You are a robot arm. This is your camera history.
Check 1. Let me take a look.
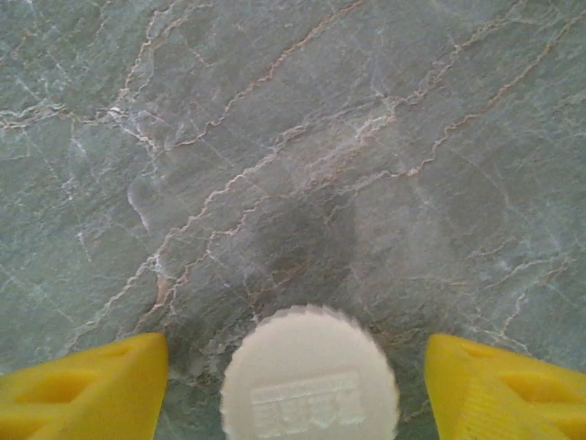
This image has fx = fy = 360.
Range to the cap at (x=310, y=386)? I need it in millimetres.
80 mm.

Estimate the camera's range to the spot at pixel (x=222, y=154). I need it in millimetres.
101 mm.

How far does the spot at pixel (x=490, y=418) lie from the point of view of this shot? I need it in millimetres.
64 mm.

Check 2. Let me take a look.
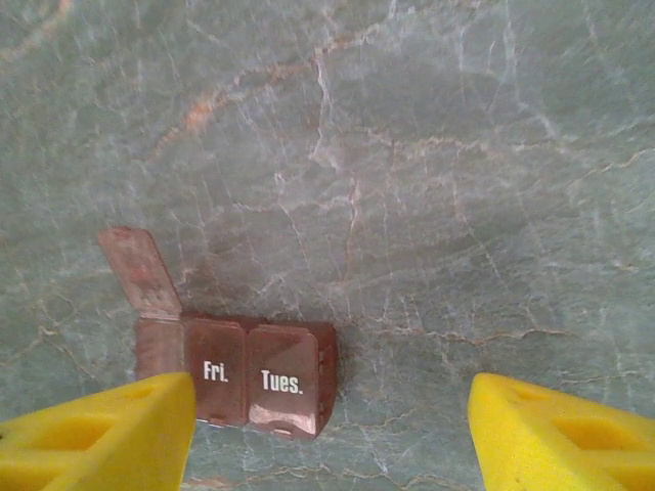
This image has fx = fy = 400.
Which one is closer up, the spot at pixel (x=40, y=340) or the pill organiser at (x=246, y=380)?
The pill organiser at (x=246, y=380).

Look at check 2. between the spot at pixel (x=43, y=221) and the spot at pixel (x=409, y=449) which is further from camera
The spot at pixel (x=43, y=221).

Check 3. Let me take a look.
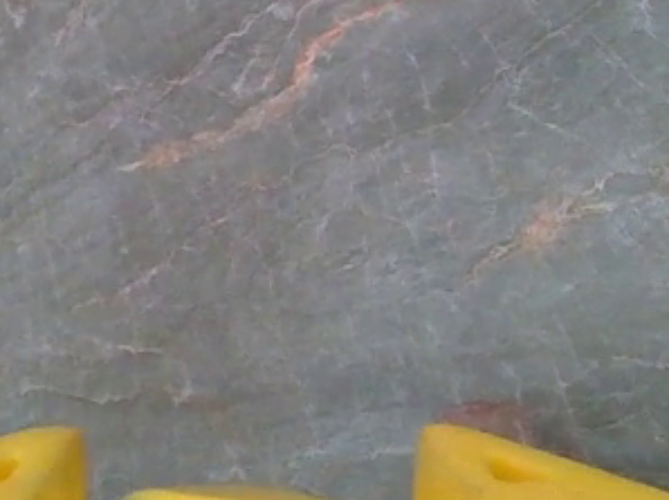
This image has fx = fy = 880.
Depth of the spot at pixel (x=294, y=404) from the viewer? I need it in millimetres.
340 mm.

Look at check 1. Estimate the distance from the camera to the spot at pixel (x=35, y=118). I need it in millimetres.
102 mm.

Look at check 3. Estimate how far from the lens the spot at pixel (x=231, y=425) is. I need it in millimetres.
352 mm.

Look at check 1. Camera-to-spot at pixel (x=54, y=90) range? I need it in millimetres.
102 mm.

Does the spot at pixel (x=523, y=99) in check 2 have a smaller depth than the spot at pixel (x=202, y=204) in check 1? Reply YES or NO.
NO.

